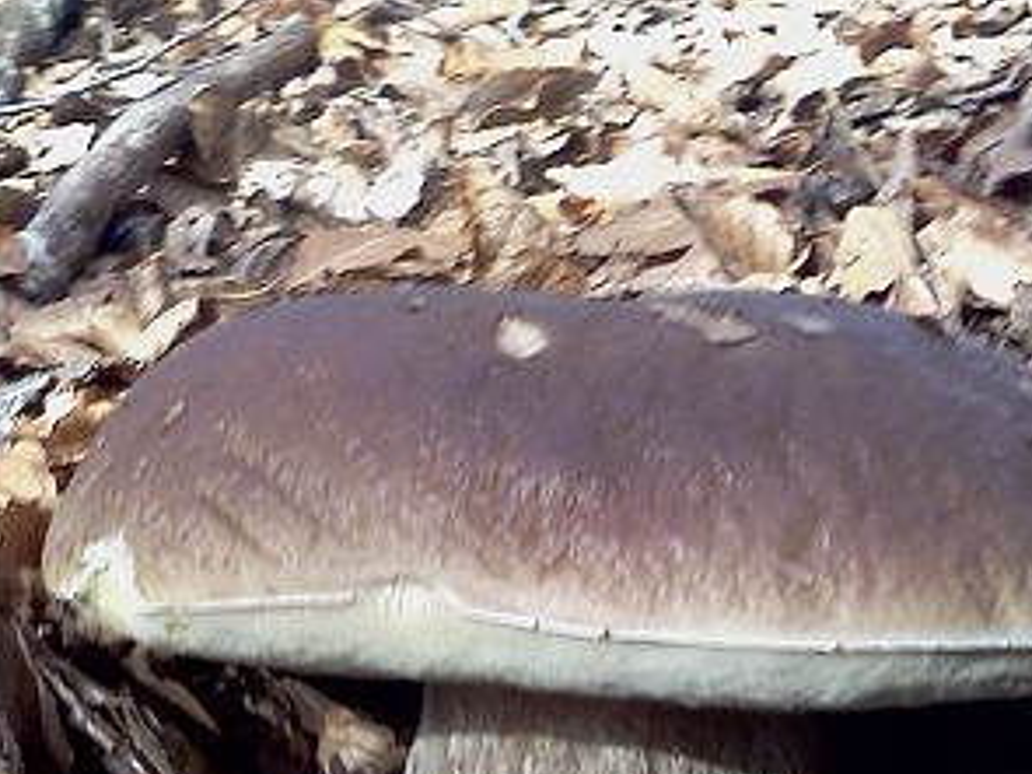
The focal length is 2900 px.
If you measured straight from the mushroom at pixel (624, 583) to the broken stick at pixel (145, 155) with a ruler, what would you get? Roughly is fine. ~341 mm
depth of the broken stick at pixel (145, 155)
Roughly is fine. Looks like 649 mm.
